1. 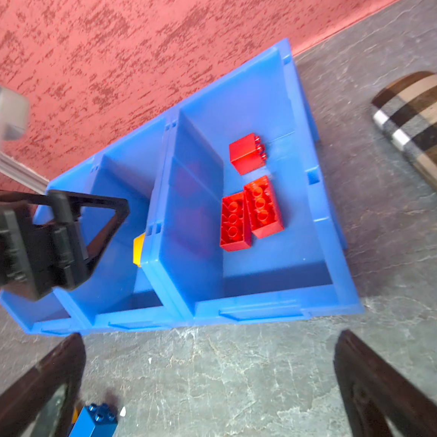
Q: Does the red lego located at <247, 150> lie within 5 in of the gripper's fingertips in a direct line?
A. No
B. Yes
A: A.
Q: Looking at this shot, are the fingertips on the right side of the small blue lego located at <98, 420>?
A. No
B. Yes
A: B.
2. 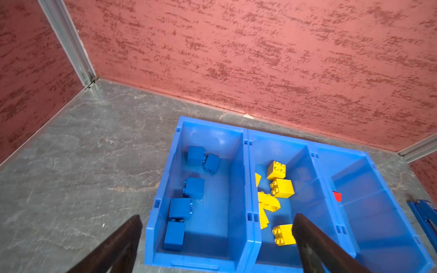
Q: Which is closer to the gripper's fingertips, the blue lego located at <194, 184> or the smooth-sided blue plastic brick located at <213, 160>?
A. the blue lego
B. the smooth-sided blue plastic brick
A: A.
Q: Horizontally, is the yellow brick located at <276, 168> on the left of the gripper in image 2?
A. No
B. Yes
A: A.
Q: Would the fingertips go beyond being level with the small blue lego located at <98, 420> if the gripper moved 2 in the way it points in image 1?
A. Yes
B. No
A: B.
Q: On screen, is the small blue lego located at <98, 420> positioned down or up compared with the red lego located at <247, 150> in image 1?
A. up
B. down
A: B.
